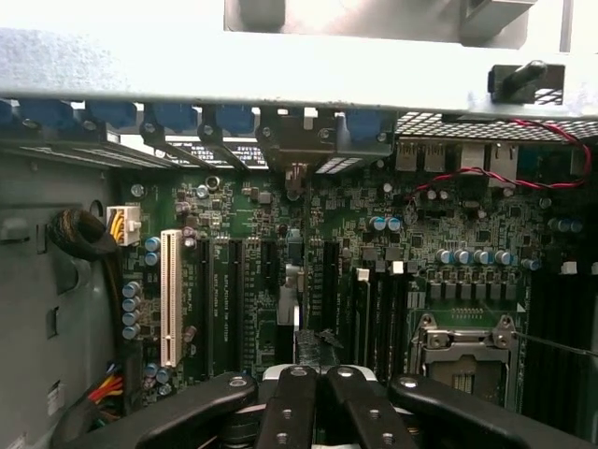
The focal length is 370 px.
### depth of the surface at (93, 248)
about 18.3 centimeters

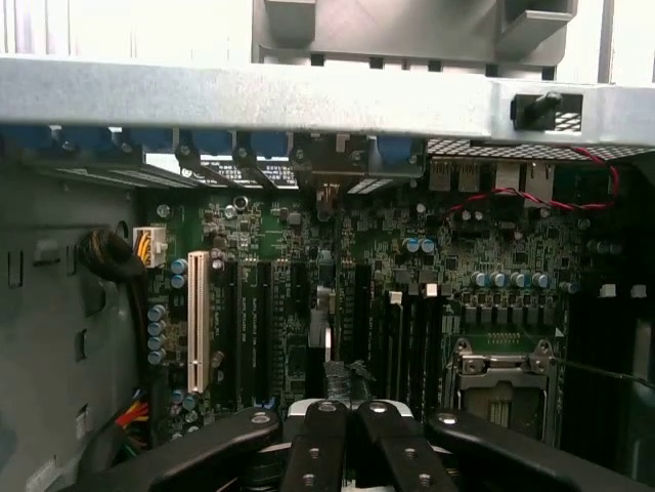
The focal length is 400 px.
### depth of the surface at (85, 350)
about 19.9 centimeters

